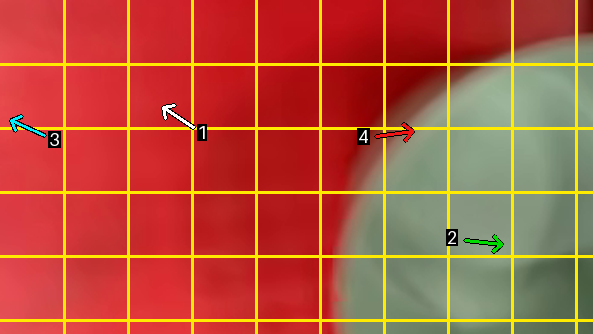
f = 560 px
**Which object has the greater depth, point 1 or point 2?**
point 2

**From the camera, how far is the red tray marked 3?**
about 6.3 in

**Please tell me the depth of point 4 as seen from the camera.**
about 6.4 in

